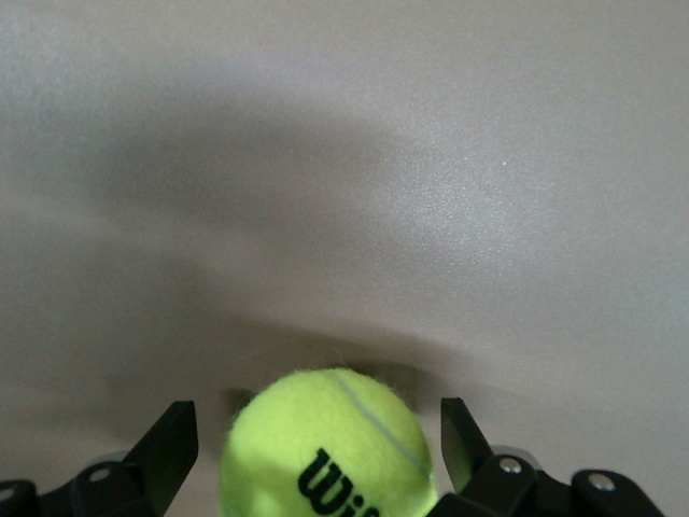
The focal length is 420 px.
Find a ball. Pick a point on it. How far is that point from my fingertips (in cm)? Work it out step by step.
Where the fingertips would meet: at (319, 411), depth ≈ 16.4 cm
Ball: at (324, 444), depth ≈ 11.2 cm
Forward = object depth − fingertip depth = 11.2 − 16.4 = -5.2 cm
Right of the fingertips ≈ 0.5 cm
Down from the fingertips ≈ -1.0 cm
Straight-line distance = √(forward² + right² + down²) = √((-5.2)² + 0.5² + (-1.0)²) = 5.3 cm
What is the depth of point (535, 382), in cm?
16.9
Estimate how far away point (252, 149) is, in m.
0.15
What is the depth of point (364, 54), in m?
0.14
